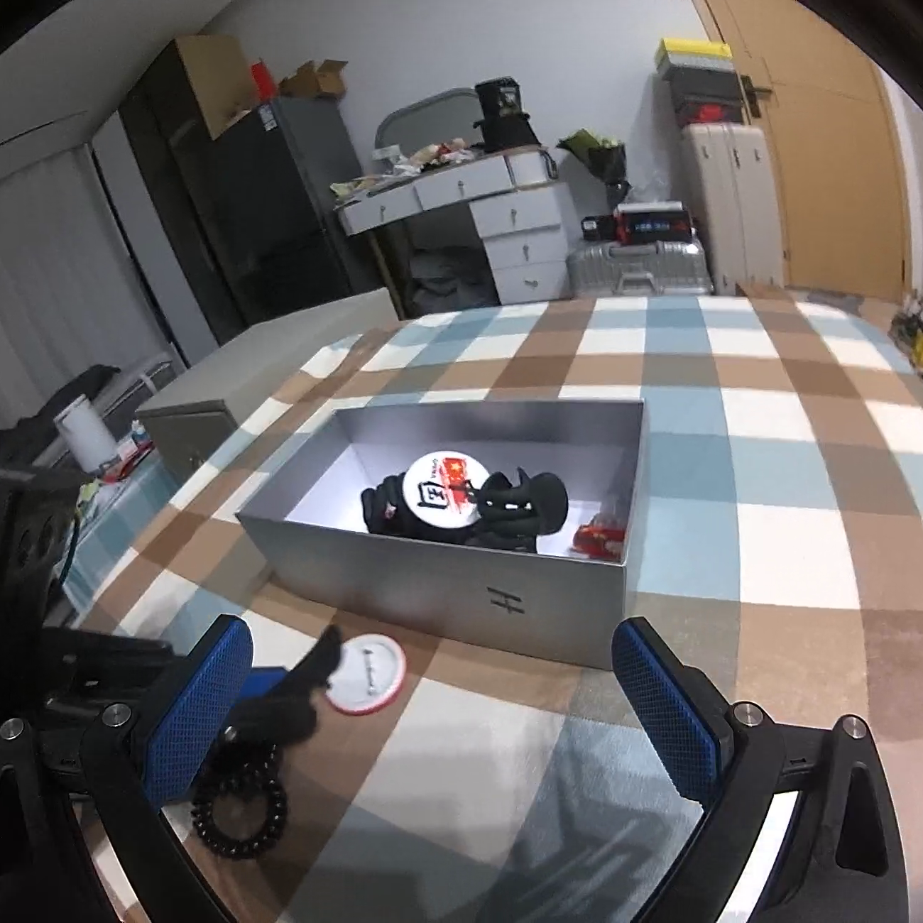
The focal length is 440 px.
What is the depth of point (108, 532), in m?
0.72
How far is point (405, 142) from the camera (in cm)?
162.3
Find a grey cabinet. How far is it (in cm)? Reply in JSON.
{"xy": [196, 427], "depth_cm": 56.2}
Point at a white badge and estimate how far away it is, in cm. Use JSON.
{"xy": [366, 672], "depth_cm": 18.4}
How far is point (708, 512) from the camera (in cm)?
19.3
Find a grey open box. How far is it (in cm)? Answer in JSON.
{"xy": [436, 590], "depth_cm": 16.3}
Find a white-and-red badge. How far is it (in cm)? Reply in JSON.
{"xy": [439, 490], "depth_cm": 20.4}
